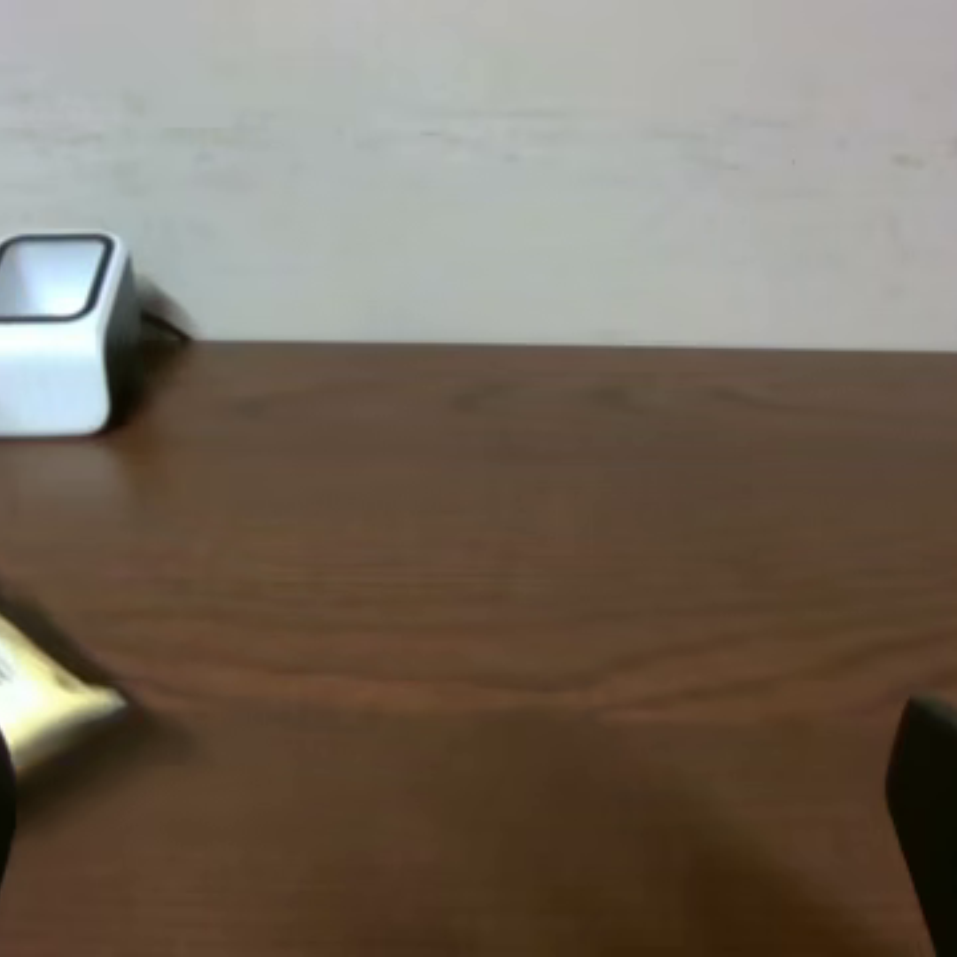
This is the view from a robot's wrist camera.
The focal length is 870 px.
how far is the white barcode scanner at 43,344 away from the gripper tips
0.441 m.
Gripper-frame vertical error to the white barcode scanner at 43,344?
Down 0.058 m.
